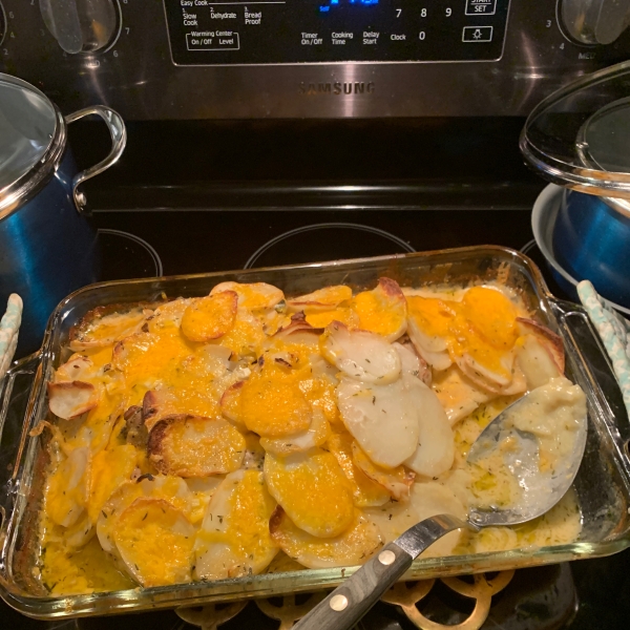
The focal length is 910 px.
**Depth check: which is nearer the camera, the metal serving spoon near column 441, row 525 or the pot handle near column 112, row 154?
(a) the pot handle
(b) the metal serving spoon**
(b)

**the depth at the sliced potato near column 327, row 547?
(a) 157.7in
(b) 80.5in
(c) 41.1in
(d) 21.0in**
(d)

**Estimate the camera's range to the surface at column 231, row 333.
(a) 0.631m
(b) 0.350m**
(a)

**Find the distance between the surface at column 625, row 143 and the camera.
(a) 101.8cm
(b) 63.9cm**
(b)

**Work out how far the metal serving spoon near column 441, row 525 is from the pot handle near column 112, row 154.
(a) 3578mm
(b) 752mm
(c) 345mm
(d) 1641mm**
(c)

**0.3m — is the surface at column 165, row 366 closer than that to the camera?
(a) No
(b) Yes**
(a)

